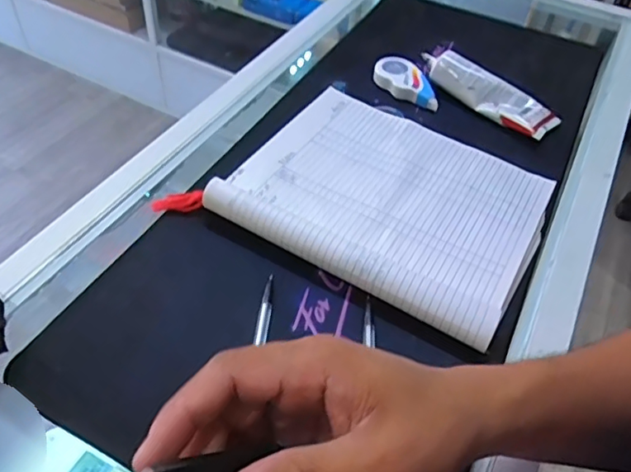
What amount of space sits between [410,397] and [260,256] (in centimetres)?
23.4

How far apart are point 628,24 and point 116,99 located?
5.918 feet

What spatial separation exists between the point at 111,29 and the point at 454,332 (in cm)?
182.3

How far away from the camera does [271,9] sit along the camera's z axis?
1.53 m

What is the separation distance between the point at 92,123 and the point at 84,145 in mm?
119

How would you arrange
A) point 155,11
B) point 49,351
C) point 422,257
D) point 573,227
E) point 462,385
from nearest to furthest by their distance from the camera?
point 462,385 → point 49,351 → point 422,257 → point 573,227 → point 155,11

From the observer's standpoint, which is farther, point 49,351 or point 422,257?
point 422,257

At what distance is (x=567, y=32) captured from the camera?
0.82 metres

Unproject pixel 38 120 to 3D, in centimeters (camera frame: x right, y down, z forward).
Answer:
(-101.1, -42.4, 200.6)

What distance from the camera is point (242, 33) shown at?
1.69m

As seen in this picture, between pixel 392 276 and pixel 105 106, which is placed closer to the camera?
pixel 392 276

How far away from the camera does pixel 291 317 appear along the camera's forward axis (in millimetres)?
405

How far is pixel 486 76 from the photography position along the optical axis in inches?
22.48

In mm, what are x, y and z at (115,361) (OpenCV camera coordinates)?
(-138, 87, 378)

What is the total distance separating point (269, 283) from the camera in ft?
1.38

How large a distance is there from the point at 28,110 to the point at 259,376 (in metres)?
2.16

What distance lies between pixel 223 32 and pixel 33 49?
0.86 m

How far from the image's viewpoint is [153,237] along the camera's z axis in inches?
17.65

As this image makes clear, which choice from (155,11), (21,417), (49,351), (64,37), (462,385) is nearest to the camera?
(462,385)

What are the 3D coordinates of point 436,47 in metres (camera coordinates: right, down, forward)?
(0.143, -0.222, 0.648)

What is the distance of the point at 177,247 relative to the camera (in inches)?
17.51

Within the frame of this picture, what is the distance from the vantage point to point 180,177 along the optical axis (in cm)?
66.7

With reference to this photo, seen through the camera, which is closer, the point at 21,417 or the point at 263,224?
the point at 21,417
